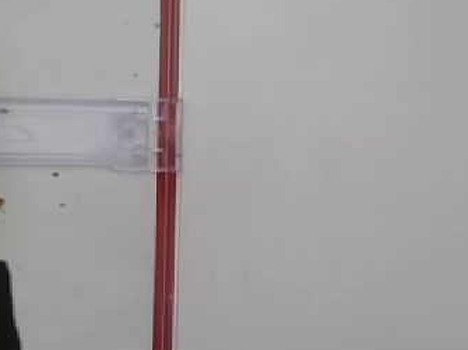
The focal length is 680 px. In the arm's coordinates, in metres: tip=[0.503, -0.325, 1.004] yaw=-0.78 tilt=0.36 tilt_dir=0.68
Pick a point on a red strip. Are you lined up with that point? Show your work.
Red strip: at (162, 315)
Going straight down, the gripper lands at: (231, 180)
Offset right in the image ≈ -0.036 m
Offset up in the image ≈ -0.071 m
Image right, in the arm's axes = (cos(yaw), sin(yaw)) = (cos(-0.78), sin(-0.78)) = (0.711, -0.703)
Image up, in the arm's axes = (-sin(yaw), cos(yaw)) = (0.703, 0.711)
Move = offset right · image right + offset up · image up = -0.036 · (0.711, -0.703) + (-0.071) · (0.703, 0.711) = (-0.076, -0.025) m
Target = tip + move = (0.503, -0.325) + (-0.076, -0.025) = (0.427, -0.350) m
Length of the move = √((-0.076)² + (-0.025)²) = 0.080 m
Lined up (within 0.02 m)? 0.080 ≥ 0.02, so no
